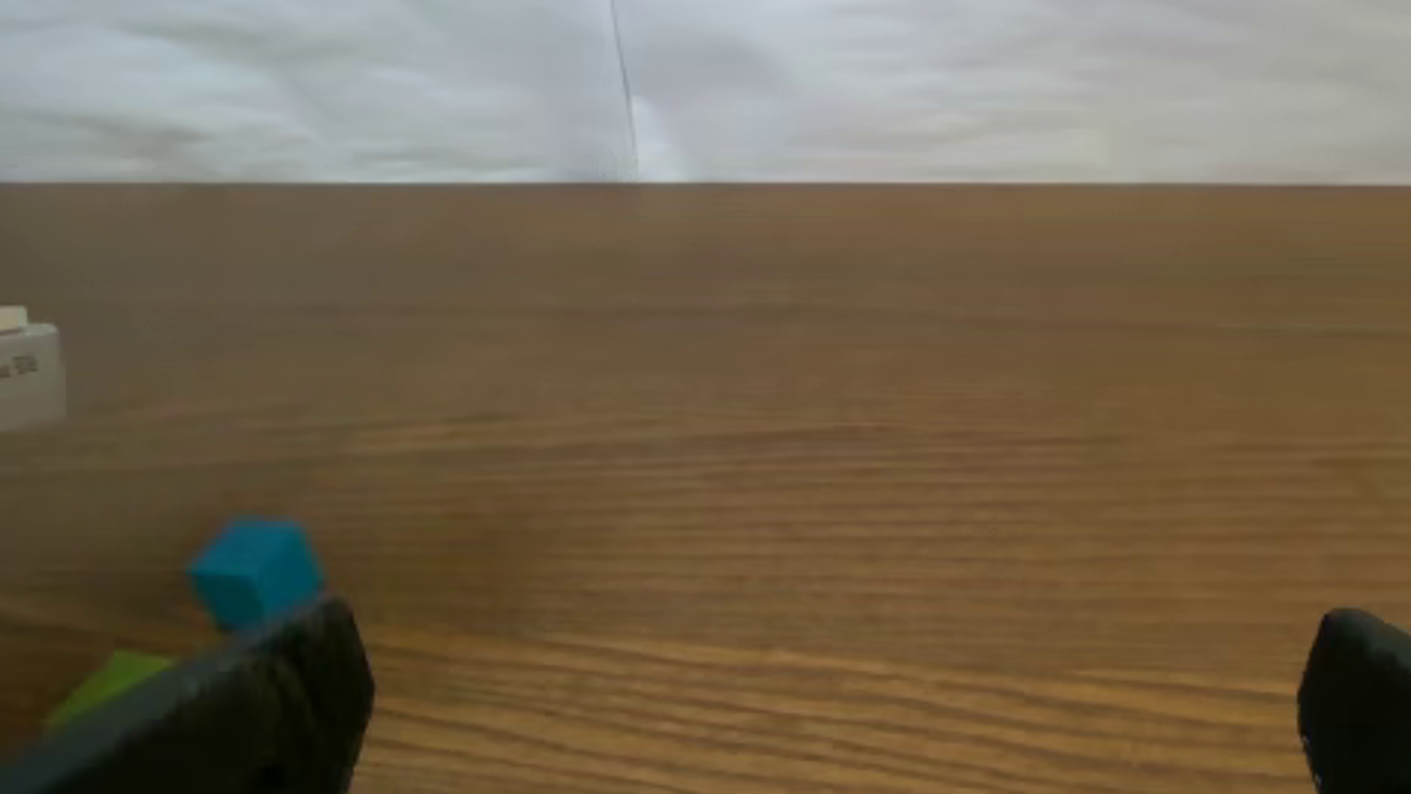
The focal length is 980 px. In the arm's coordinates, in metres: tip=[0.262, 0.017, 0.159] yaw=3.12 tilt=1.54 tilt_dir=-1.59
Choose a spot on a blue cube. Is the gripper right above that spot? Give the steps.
Blue cube: at (256, 570)
Where the gripper would land: below the picture
Offset right in the picture: about -0.207 m
Offset up in the picture: about 0.176 m
Picture right, in the arm's axes = (cos(yaw), sin(yaw)) = (cos(3.12), sin(3.12)) = (-1.000, 0.022)
Picture up, in the arm's axes = (-sin(yaw), cos(yaw)) = (-0.022, -1.000)
Move = offset right * picture right + offset up * picture up = -0.207 * (-1.000, 0.022) + 0.176 * (-0.022, -1.000) = (0.203, -0.181) m
Goal = tip + move = (0.262, 0.017) + (0.203, -0.181) = (0.465, -0.164) m
Distance to move = sqrt(0.203^2 + (-0.181)^2) = 0.272 m
Lined up (within 0.02 m)? 0.272 >= 0.02, so no
